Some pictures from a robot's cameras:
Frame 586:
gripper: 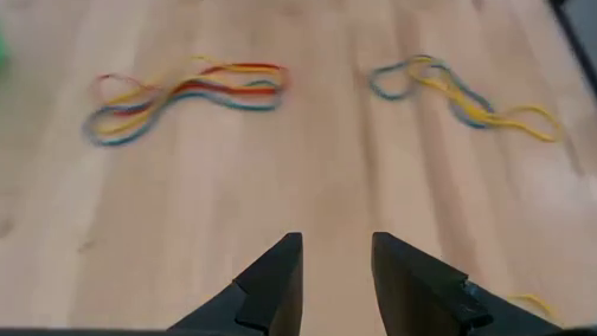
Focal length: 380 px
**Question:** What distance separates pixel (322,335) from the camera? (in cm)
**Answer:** 22.6

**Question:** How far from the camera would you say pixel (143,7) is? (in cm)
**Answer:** 35.6

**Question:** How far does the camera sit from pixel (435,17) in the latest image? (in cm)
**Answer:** 39.5

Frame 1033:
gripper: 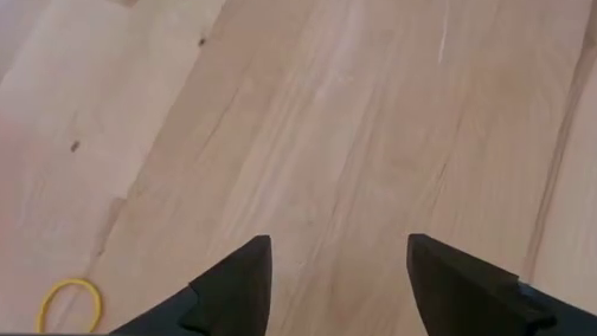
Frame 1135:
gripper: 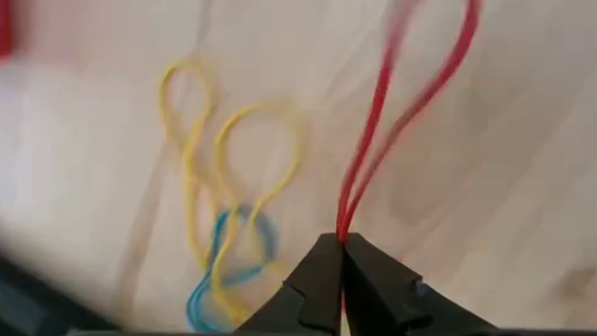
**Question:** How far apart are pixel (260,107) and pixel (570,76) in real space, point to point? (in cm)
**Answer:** 11.6

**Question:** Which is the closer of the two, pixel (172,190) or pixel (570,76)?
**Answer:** pixel (570,76)

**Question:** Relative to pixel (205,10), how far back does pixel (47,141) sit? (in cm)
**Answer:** 4.7

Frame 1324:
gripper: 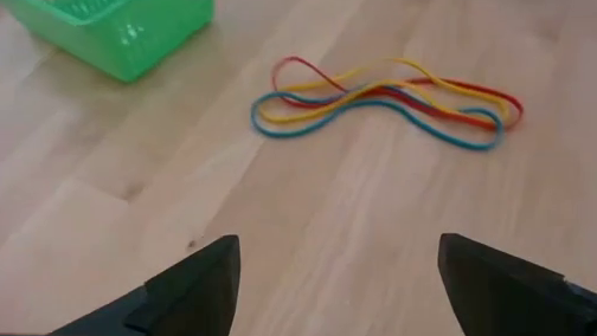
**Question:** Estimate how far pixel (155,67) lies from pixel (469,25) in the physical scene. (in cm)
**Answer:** 22.6

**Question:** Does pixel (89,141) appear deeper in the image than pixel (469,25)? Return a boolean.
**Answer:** False

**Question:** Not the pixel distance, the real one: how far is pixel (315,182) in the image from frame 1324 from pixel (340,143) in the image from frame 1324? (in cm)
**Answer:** 3.0

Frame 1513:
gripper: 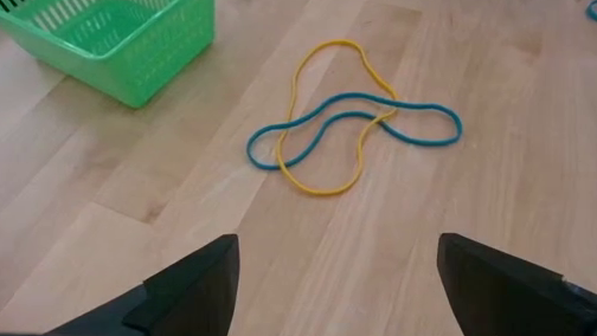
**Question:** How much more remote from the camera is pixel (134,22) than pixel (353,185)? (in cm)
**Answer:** 10.9

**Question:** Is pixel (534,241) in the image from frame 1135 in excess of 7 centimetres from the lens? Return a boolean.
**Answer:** True

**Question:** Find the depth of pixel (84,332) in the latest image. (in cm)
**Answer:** 5.4

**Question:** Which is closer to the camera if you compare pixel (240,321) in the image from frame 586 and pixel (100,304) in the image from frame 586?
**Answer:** pixel (240,321) in the image from frame 586

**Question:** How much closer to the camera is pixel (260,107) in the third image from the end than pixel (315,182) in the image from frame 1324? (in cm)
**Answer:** 4.0

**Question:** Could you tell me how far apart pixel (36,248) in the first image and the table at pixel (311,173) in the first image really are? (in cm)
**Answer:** 18.4

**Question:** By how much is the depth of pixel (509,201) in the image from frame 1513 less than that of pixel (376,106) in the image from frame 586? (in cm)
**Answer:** 11.0

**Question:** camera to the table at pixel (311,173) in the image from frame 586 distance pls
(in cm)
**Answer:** 28.4

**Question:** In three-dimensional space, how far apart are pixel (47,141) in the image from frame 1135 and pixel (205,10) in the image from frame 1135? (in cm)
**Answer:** 12.1

